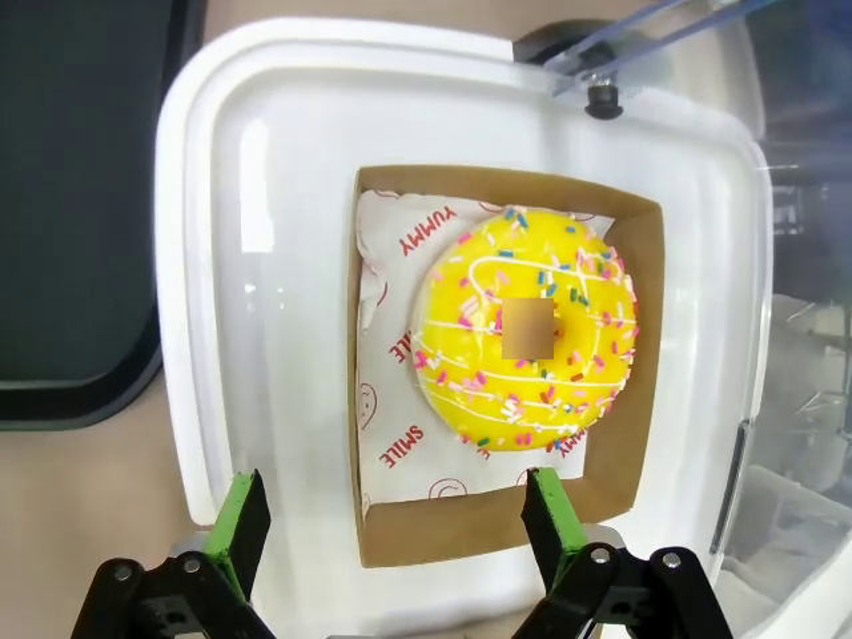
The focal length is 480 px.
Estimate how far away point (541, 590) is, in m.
0.237
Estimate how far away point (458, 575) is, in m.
0.218
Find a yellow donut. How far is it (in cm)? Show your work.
Pixel: (503, 405)
Endpoints: (525, 208), (525, 449)
Size in pixels = 449 - 208 = 241 px
Real size: about 9.1 cm
Depth = focal length * real size / size in pixels = 480 * 9.1 / 241 = 18.1 cm
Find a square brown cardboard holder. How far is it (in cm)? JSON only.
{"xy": [404, 533], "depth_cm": 18.7}
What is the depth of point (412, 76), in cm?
16.2
